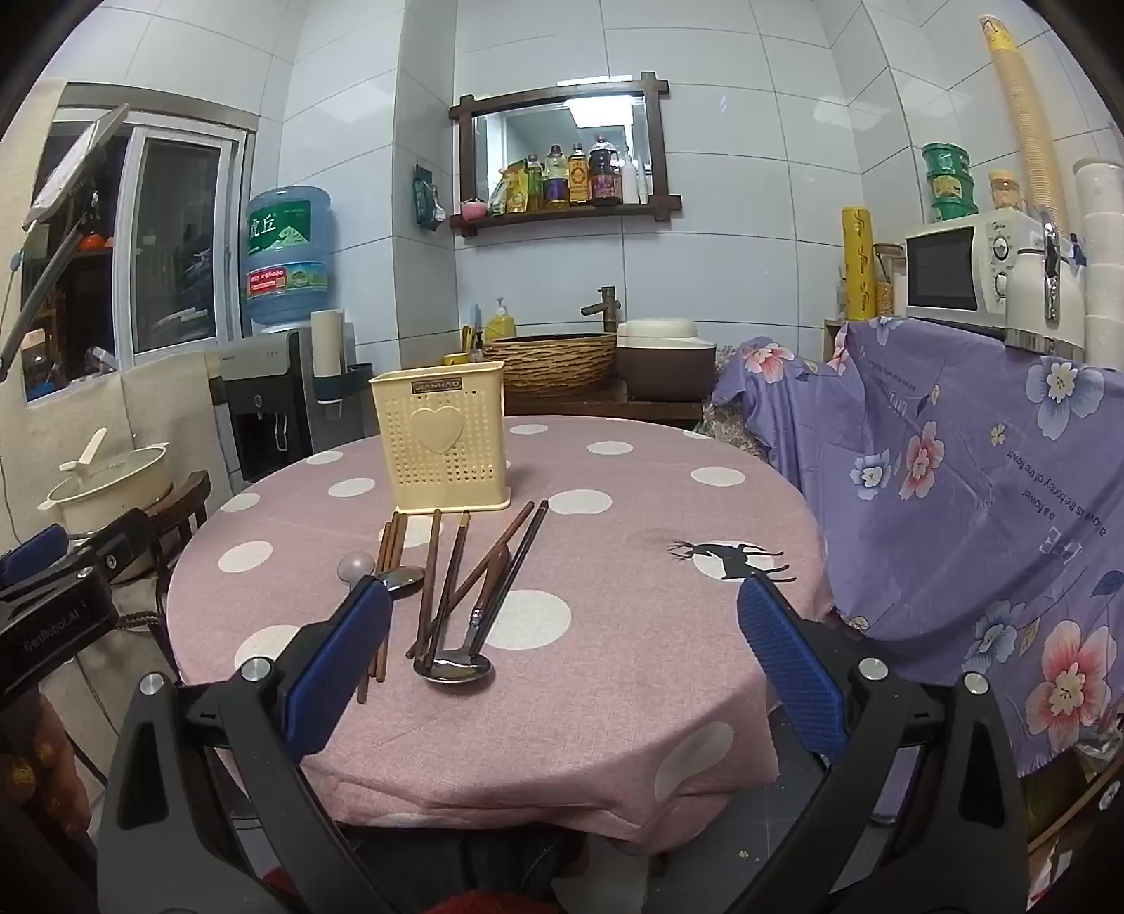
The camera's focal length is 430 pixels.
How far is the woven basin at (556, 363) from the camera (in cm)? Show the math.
Real span ≈ 14.6 cm
Edges: (549, 334), (552, 393)
Span in the image = √((552 − 549)² + (393 − 334)²) = 59 px
Depth = focal length × real span / span in the image = 430 × 14.6 / 59 = 106.4 cm
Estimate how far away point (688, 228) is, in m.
1.23
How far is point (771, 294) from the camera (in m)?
1.24
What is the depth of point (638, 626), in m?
0.28
